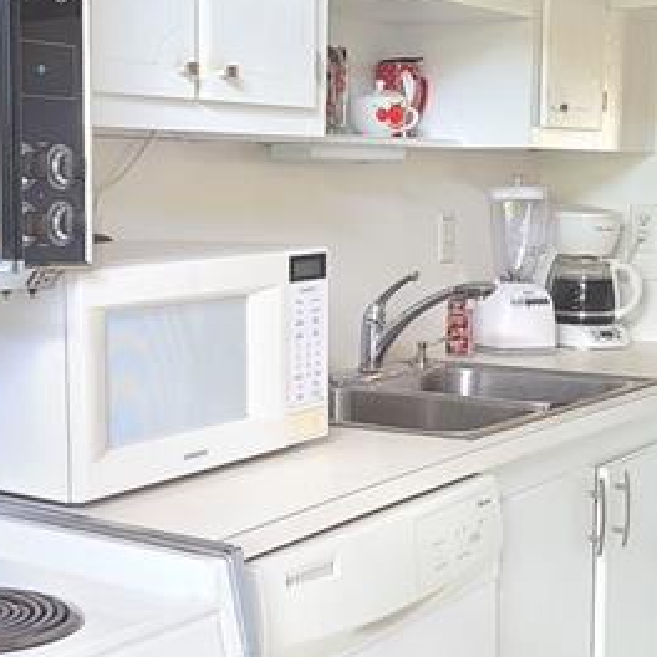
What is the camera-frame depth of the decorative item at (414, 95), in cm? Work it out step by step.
Edge pixels: (395, 57), (413, 136)
Real size across the view ≈ 15.9 cm
Apparent size = √((413 - 395)² + (136 - 57)²) = 81 px
Focal length ≈ 1430 px
Depth = focal length × real size / apparent size = 1430 × 15.9 / 81 = 280.7 cm
